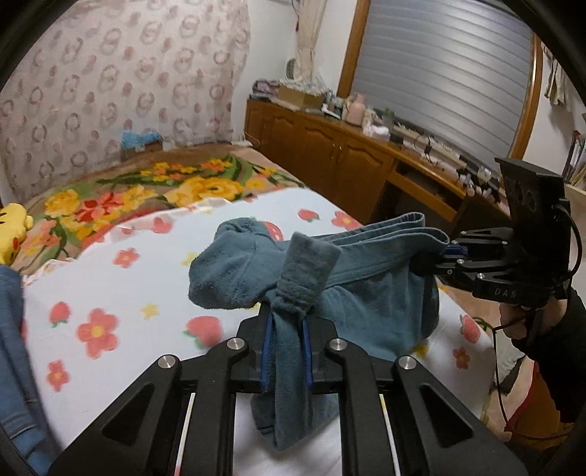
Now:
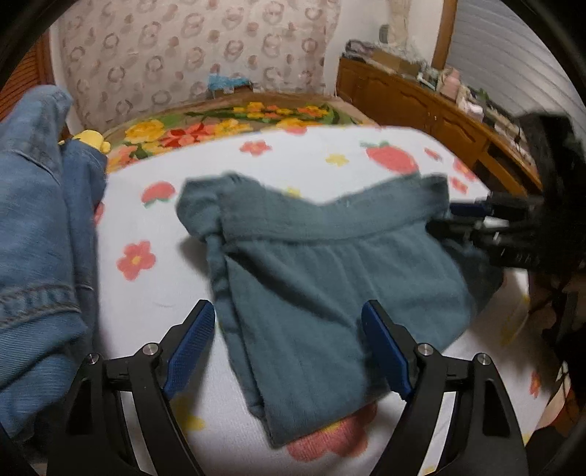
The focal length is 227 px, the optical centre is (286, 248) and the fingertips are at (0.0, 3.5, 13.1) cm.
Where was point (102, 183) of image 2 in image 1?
[20, 301]
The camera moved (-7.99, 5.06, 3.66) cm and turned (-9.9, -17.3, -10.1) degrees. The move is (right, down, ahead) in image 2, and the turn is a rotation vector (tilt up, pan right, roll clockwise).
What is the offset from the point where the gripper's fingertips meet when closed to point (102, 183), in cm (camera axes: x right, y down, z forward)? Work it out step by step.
In image 1: (20, 301)
Lens distortion: too large to triangulate
Estimated depth ≈ 17.6 cm
Right of the camera ≈ -19.7 cm
Down from the camera ≈ -7.0 cm
From the fingertips = (right, down, depth) − fingertips = (-19.7, -7.0, 17.6) − (0.0, 3.5, 13.1) = (-19.7, -10.5, 4.5) cm
Would closing now pinch that exact spot? no
